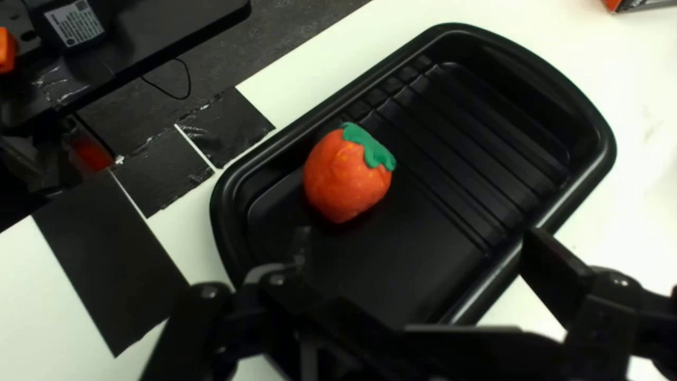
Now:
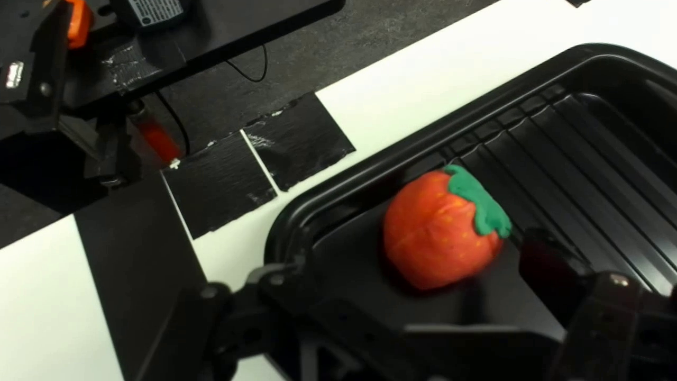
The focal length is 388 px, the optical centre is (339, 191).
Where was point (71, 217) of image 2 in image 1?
[29, 218]
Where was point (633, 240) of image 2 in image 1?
[491, 165]
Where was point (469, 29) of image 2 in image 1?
[355, 23]
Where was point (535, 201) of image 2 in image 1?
[419, 147]
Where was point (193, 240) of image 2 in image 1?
[147, 219]
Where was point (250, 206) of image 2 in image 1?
[193, 184]
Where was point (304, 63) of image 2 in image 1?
[228, 76]
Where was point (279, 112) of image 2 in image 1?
[206, 106]
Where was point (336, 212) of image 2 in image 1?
[264, 175]
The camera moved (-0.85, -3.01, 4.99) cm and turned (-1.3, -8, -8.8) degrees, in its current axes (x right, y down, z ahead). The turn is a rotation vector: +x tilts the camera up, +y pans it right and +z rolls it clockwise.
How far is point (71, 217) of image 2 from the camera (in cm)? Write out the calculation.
Same point in image 1: (29, 218)
Lens distortion: small
Corrected for the turn = (29, 218) rotated by (1.3, 8, 8.8) degrees = (109, 168)
Parallax in y = 168 − 217 = -49 px
Pixels from centre = 168 − 191 = -23 px
Depth = (focal length × move down − pixels from centre × move ahead) ÷ parallax = (388 × (-3.01) − (-23) × 4.99) ÷ (-49) = (-1167.88 − (-114.77)) ÷ (-49) = -1053.11 ÷ (-49) = 21.5 cm
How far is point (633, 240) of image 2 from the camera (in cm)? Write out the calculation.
Same point in image 1: (491, 165)
Lens distortion: small
Corrected for the turn = (491, 165) rotated by (1.3, 8, 8.8) degrees = (561, 184)
Parallax in x = 561 − 633 = -72 px
Pixels from centre = 561 − 339 = 222 px
Depth = (focal length × move right − pixels from centre × move ahead) ÷ parallax = (388 × (-0.85) − 222 × 4.99) ÷ (-72) = (-329.8 − 1107.78) ÷ (-72) = -1437.58 ÷ (-72) = 20.0 cm
